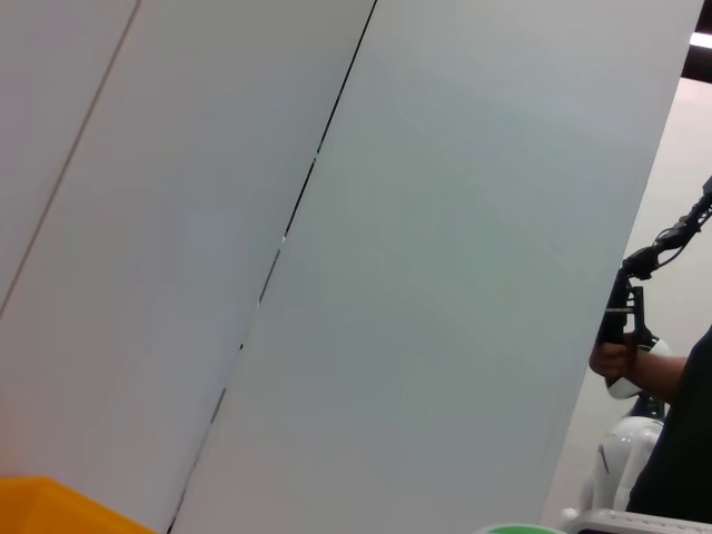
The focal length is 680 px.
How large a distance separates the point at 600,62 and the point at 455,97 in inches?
6.93

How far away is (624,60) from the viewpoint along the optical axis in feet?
2.697

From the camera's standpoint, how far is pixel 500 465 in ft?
2.582

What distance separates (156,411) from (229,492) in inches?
7.24

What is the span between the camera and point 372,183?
837mm

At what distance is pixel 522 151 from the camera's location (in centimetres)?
82.2

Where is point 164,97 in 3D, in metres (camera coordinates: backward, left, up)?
(-0.537, 0.145, 0.136)

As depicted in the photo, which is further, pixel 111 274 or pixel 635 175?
pixel 635 175

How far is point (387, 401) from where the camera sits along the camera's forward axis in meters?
0.811

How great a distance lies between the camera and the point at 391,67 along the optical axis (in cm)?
84.8

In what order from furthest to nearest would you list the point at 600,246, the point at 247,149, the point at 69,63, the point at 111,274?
1. the point at 600,246
2. the point at 247,149
3. the point at 111,274
4. the point at 69,63

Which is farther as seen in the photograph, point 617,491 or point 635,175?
point 617,491

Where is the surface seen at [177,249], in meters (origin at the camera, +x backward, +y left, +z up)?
(-0.627, 0.158, 0.018)

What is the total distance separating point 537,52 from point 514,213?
0.199 metres

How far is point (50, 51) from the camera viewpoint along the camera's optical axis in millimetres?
425

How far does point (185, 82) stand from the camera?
55.4 cm

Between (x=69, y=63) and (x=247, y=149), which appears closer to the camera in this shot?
(x=69, y=63)

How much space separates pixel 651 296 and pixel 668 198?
1.323 ft

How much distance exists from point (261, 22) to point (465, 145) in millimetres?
309

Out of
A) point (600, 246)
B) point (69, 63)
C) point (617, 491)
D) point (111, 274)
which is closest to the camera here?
point (69, 63)

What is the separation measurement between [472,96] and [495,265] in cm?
21.0

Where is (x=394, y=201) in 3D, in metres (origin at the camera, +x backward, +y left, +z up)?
(-0.832, -0.057, 0.084)

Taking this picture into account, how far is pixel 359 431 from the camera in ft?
2.662
